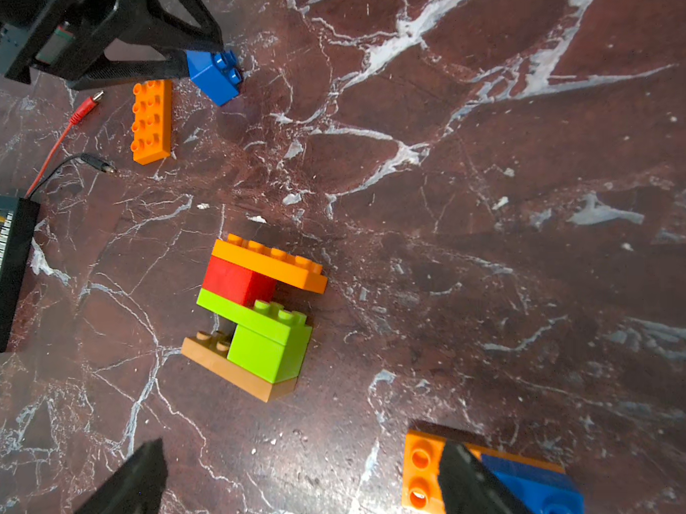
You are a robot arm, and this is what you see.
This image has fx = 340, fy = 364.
If you push the small blue brick seen at (215, 74) sideways from its left side, as seen from the camera, does it move away from the gripper or toward the gripper?
Answer:
toward the gripper
Would the small blue brick seen at (215, 74) survive a crop that discards the left half of the image?
Answer:
no
If you cropped rows off the bottom of the photo one at a time, which of the small blue brick seen at (215, 74) or the lego seen at (292, 270) would disappear first?
Answer:
the lego
Viewed upside down, would the lego seen at (292, 270) look lower in the photo than the small blue brick seen at (215, 74)?
Answer:
no
